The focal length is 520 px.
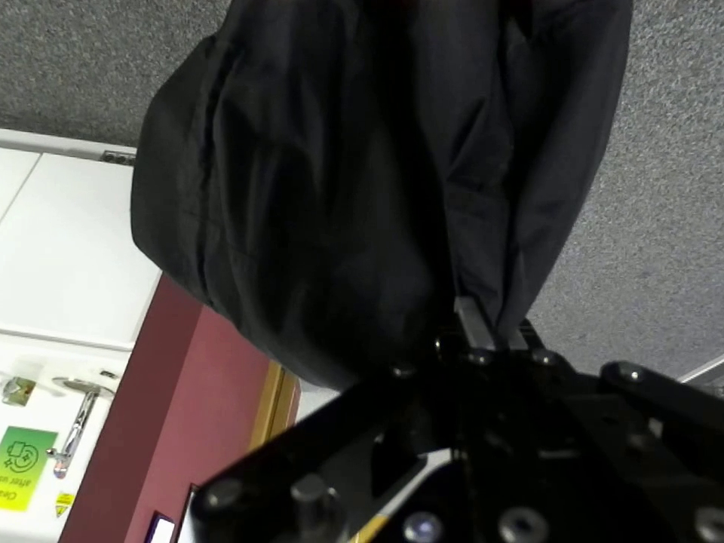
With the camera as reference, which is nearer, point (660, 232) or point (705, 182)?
point (705, 182)

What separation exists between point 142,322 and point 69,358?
27.7 cm

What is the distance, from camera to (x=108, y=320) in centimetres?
170.0

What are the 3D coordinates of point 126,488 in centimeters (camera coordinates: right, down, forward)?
(-64.9, 59.8, 145.1)

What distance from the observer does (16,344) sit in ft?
5.556

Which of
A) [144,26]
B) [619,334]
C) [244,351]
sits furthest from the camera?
[619,334]

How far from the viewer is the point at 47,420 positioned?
2.081m

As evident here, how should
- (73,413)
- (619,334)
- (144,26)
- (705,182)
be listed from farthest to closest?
(619,334) → (73,413) → (705,182) → (144,26)

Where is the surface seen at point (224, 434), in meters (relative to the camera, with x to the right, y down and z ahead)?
(-0.595, 0.706, 2.266)

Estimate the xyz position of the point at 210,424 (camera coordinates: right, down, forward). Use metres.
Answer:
(-0.584, 0.592, 2.024)

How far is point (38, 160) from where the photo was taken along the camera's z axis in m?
2.010

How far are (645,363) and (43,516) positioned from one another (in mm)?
3295

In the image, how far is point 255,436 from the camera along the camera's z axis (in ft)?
9.671

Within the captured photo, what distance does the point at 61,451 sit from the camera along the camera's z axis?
77.72 inches

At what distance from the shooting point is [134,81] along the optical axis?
1.830 meters

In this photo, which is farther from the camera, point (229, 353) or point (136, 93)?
point (229, 353)

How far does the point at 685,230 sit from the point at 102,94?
233.5 cm

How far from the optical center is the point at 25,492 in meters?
1.958

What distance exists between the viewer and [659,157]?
1.775 meters

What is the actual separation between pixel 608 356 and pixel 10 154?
3.344 metres

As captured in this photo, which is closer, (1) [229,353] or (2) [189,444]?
(2) [189,444]

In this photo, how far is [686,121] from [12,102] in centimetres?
241.2

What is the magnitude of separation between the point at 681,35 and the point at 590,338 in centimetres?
207.8
